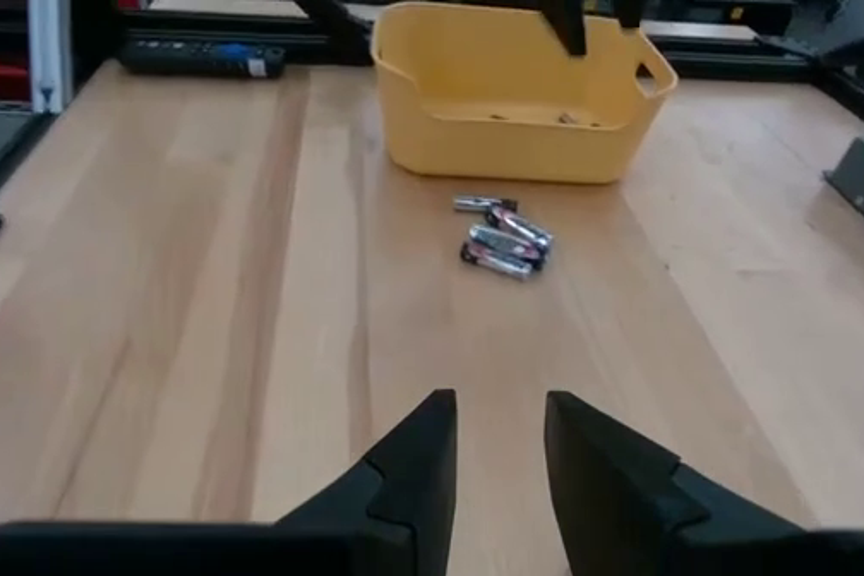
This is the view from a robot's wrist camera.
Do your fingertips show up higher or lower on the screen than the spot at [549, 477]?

higher

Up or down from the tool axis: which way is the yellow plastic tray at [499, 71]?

up

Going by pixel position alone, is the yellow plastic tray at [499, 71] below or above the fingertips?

above

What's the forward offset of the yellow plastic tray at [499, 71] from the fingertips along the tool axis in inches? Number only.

15.8

